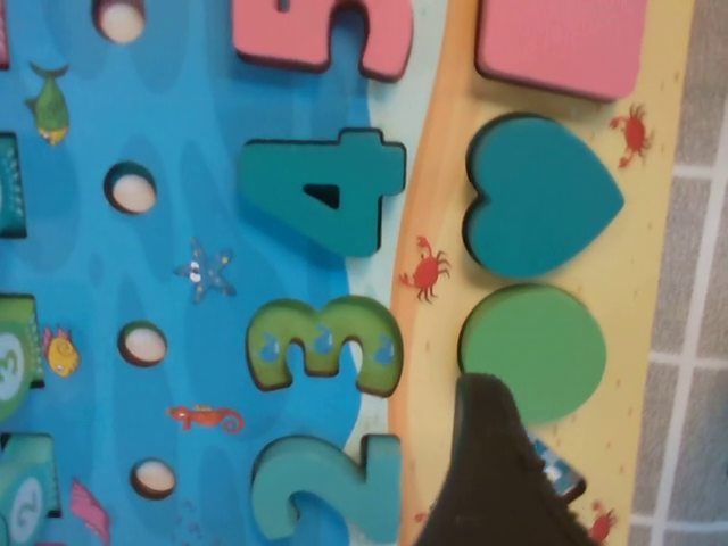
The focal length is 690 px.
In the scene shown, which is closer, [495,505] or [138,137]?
[495,505]

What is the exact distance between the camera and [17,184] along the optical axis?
16.3 cm

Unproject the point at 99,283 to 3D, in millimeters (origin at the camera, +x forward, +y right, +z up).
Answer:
(169, -65, -1)

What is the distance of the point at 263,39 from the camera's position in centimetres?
14.5

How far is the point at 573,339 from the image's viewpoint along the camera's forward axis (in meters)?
0.161

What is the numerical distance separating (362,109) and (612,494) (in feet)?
0.385

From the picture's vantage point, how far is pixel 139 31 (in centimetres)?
15.4

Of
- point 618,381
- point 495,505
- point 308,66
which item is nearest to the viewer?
point 495,505

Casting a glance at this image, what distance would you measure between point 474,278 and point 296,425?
5.9cm

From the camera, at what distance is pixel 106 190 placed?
0.536 feet

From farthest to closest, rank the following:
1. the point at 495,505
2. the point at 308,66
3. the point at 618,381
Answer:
the point at 618,381
the point at 308,66
the point at 495,505

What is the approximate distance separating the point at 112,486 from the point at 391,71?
0.127 metres

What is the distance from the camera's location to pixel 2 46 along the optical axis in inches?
6.10

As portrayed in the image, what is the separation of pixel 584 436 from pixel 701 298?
4.4 cm

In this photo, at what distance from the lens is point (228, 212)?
6.40 inches

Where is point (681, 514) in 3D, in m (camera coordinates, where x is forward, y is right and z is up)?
(0.185, 0.084, -0.062)

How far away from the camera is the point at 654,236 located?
162mm

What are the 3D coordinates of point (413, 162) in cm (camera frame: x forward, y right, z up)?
(15.8, 1.1, 2.7)

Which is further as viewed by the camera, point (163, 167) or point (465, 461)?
point (163, 167)

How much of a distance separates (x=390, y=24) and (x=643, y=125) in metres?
0.061

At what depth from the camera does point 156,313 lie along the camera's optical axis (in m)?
0.170

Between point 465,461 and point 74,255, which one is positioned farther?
point 74,255

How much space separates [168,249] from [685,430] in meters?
0.137
